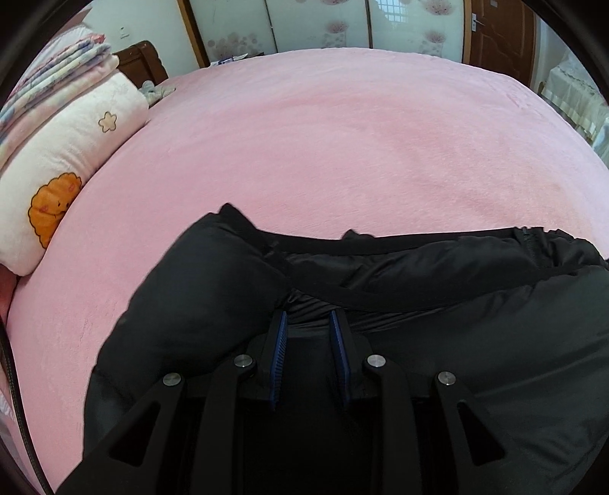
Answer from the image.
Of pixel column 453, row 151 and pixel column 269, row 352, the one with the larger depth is pixel column 453, row 151.
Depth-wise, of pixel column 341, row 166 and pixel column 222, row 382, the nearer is pixel column 222, row 382.
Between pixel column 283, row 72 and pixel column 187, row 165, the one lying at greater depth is pixel column 283, row 72.
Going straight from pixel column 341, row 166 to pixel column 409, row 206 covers 8.2 cm.
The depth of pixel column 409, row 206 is 18.3 cm.
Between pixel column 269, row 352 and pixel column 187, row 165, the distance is 30.1 cm.
